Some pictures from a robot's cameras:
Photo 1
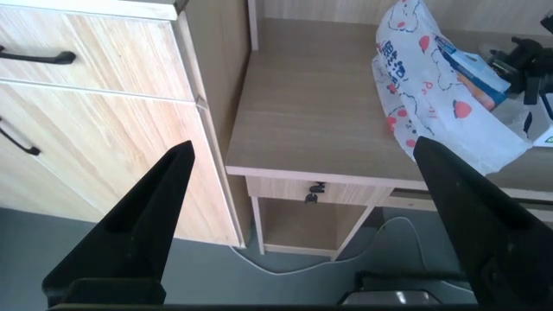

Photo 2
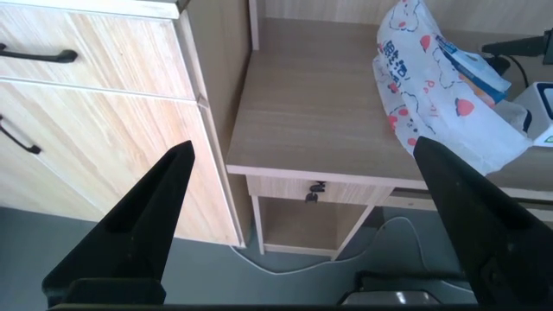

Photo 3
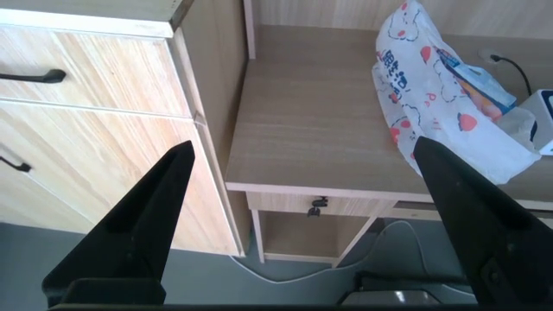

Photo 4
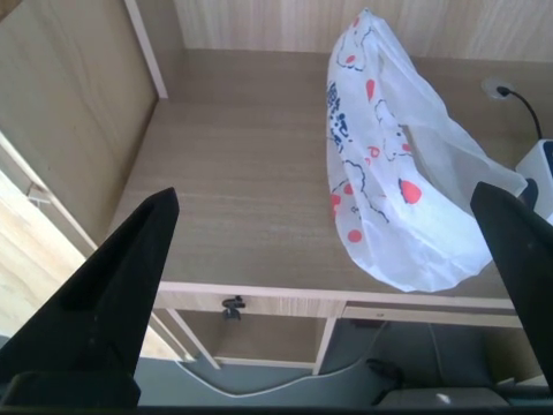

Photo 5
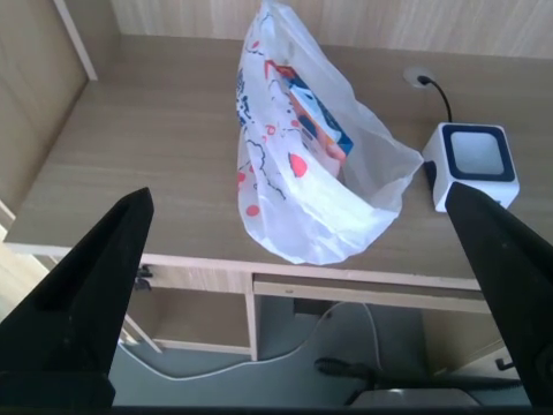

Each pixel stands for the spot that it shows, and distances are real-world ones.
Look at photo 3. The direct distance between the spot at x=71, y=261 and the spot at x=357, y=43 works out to seventy-six centimetres.
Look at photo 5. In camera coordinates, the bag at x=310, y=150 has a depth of forty-two centimetres.
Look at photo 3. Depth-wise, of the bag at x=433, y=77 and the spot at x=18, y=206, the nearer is the bag at x=433, y=77.
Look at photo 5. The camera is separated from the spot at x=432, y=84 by sixty-nine centimetres.
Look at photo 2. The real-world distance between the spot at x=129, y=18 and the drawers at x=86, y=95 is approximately nineteen centimetres.
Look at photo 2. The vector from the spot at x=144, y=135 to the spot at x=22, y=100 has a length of twenty-one centimetres.
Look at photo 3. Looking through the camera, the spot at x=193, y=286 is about one hundred four centimetres away.
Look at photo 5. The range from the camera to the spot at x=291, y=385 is one hundred four centimetres.
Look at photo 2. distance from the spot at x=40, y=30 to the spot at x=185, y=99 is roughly nineteen centimetres
